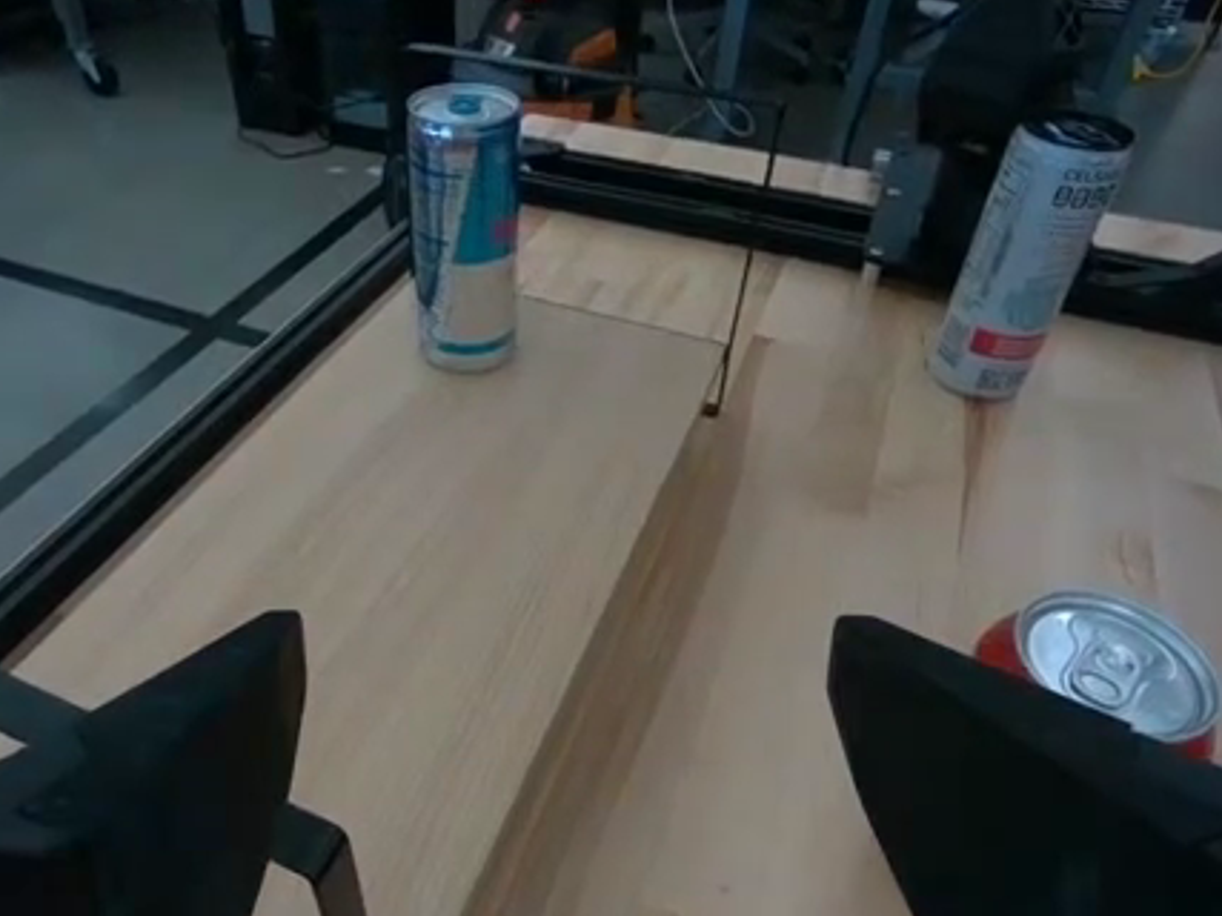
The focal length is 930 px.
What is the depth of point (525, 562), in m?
0.398
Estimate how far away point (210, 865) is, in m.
0.076
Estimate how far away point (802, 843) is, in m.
0.355
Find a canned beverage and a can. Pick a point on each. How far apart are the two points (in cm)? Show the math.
Canned beverage: at (1088, 642), depth ~ 27.1 cm
Can: at (1068, 147), depth ~ 46.3 cm
Difference across the image ~ 24.8 cm
Depth difference = 46.3 - 27.1 = 19.2 cm
Total distance = sqrt(difference across the image**2 + depth difference**2) = sqrt(24.8**2 + 19.2**2) = 31.4 cm
